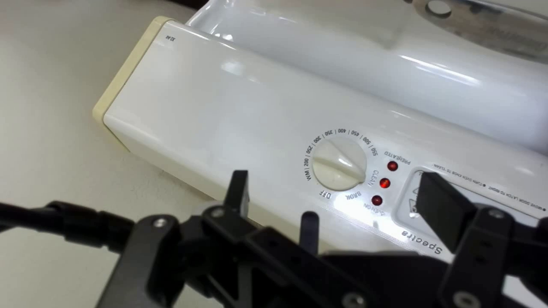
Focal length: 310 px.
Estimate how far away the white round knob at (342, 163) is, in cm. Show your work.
True span ≈ 5.0 cm
Edge pixels: (312, 163), (366, 163)
Span in the image = 366 - 312 = 54 px
Distance from the camera = focal length * true span / span in the image = 310 * 5.0 / 54 = 28.7 cm
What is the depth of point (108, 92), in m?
0.379
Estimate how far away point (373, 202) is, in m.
0.286
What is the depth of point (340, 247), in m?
0.285
